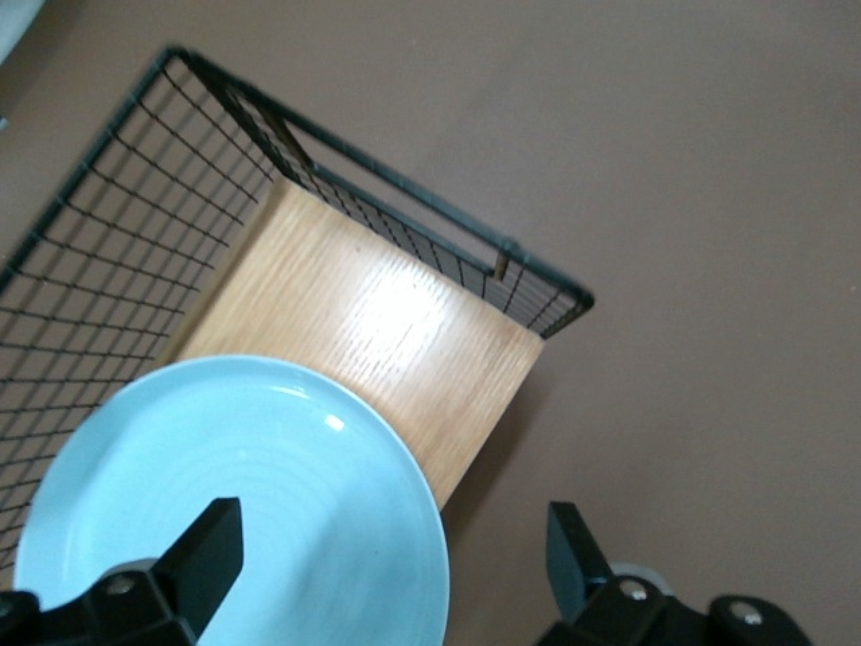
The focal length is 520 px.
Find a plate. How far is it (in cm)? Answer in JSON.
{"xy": [345, 565], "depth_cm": 23.0}
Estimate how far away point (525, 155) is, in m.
0.415
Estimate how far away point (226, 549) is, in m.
0.139
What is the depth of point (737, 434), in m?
0.380
